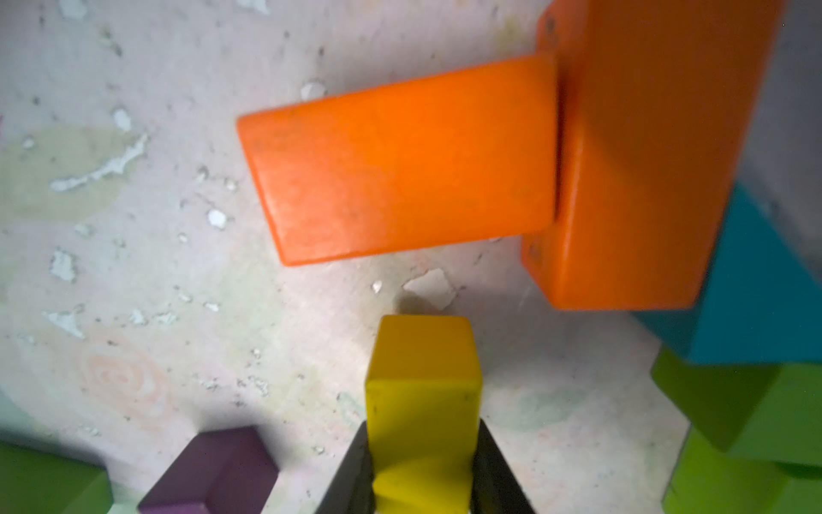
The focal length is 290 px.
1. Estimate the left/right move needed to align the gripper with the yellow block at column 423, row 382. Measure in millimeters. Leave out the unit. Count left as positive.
-2
